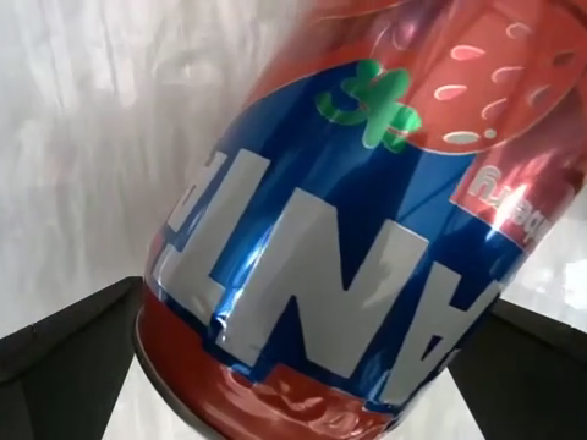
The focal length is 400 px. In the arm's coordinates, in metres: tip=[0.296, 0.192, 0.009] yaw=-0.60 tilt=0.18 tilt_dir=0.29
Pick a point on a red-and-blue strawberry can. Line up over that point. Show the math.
Red-and-blue strawberry can: pixel (340, 246)
Going straight down, the gripper lands at: (282, 293)
Offset right in the image ≈ 0.000 m
Offset up in the image ≈ 0.024 m
Image right, in the arm's axes = (cos(yaw), sin(yaw)) = (cos(-0.60), sin(-0.60)) = (0.825, -0.565)
Image up, in the arm's axes = (-sin(yaw), cos(yaw)) = (0.565, 0.825)
Move = offset right × image right + offset up × image up = 0.000 × (0.825, -0.565) + 0.024 × (0.565, 0.825) = (0.014, 0.020) m
Target = tip + move = (0.296, 0.192) + (0.014, 0.020) = (0.310, 0.212) m
Distance to move = √(0.014² + 0.020²) = 0.024 m
Lined up to begin with (within 0.02 m)? 0.024 ≥ 0.02, so no
